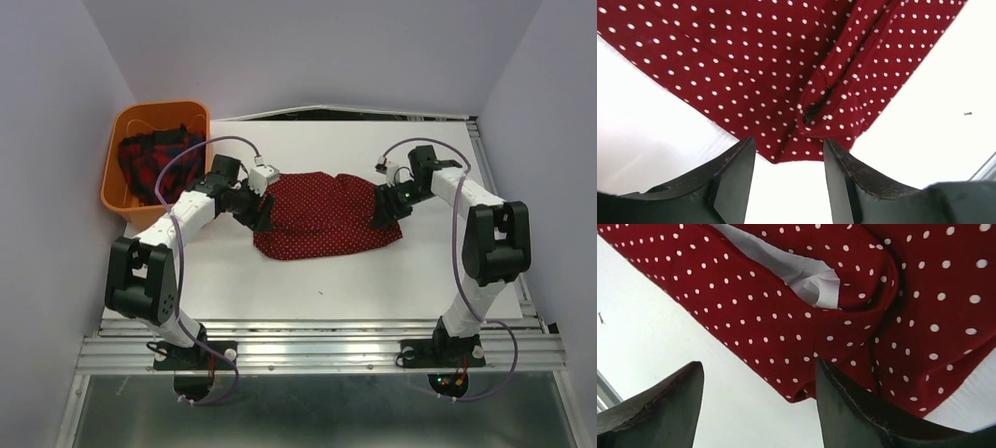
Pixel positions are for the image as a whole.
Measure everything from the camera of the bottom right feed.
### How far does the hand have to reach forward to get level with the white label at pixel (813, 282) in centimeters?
Estimated 4.7 centimeters.

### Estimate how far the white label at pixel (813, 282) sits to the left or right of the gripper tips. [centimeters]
It comes to 2.9 centimeters to the right.

